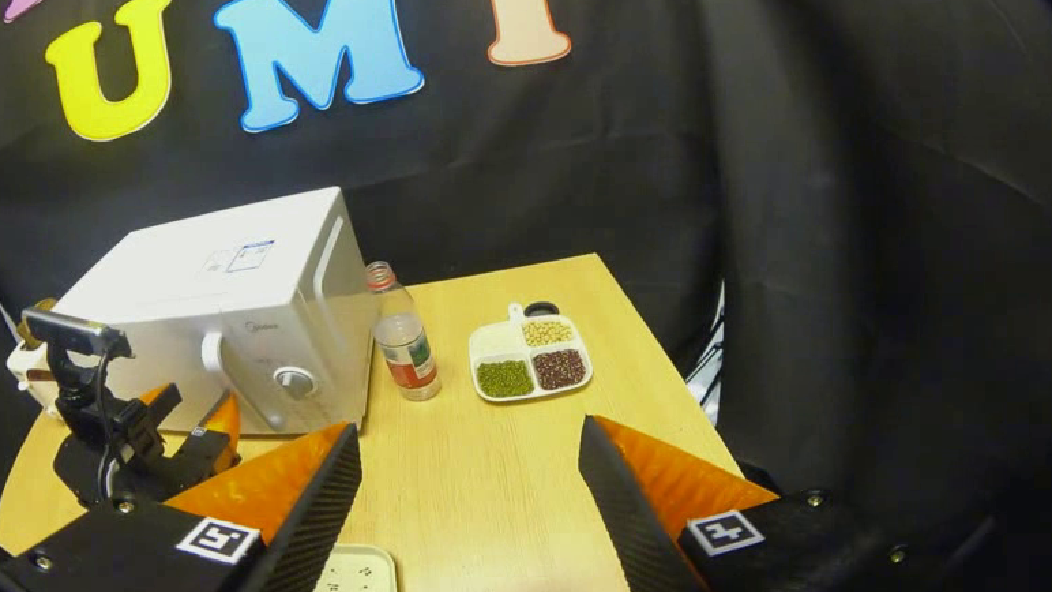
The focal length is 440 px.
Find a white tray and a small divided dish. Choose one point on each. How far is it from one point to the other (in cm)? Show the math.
White tray: at (495, 343), depth ≈ 60.3 cm
Small divided dish: at (555, 370), depth ≈ 53.9 cm
Gap across the image ≈ 7.9 cm
Depth gap = 60.3 − 53.9 = 6.4 cm
Straight-line distance = √(gap across the image² + depth gap²) = √(7.9² + 6.4²) = 10.2 cm
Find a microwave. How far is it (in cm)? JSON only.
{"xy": [228, 288], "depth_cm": 40.1}
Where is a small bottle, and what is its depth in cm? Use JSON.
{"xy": [398, 332], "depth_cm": 48.8}
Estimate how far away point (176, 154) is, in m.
0.704
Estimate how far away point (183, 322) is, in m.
0.379
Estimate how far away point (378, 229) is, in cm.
83.0
